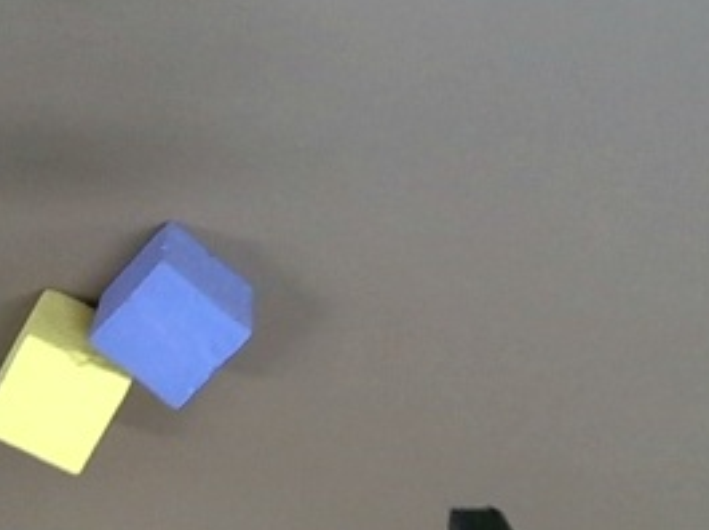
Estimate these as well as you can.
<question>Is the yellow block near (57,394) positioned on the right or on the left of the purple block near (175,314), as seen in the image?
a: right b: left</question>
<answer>b: left</answer>
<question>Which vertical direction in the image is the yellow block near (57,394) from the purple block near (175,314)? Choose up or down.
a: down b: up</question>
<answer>a: down</answer>
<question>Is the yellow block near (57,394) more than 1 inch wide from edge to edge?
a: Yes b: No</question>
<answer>a: Yes</answer>
